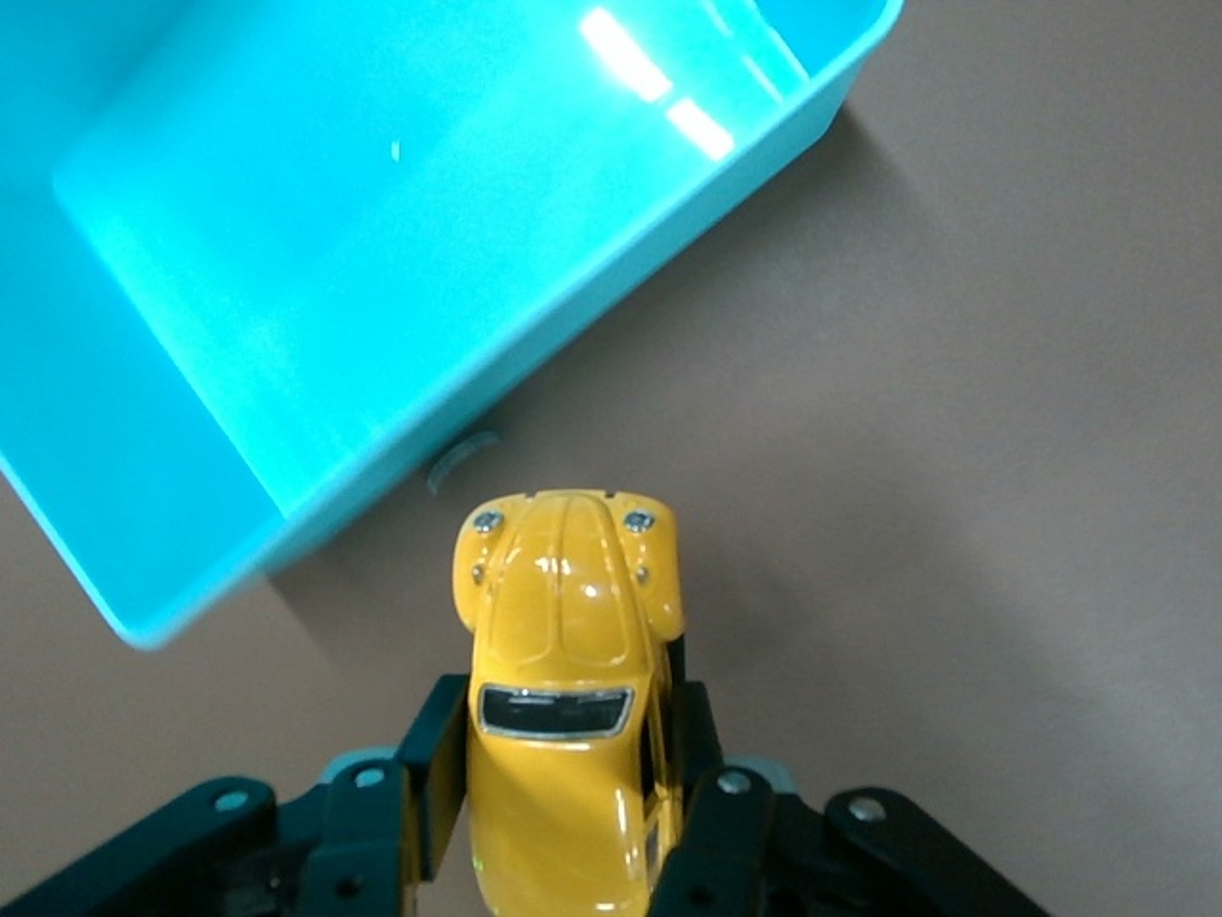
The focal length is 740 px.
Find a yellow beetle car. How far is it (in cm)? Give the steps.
Pixel: (566, 717)
Endpoints: (469, 706), (670, 701)
Span in the image = √((670 − 469)² + (706 − 701)²) = 201 px
Actual span ≈ 4.0 cm
Distance from the camera = focal length × actual span / span in the image = 740 × 4.0 / 201 = 14.7 cm
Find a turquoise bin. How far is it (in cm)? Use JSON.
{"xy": [344, 251], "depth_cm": 33.7}
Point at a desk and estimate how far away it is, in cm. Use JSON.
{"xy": [993, 423], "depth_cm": 28.5}
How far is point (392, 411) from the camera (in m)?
0.342
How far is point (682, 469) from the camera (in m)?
0.315
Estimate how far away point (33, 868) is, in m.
0.436
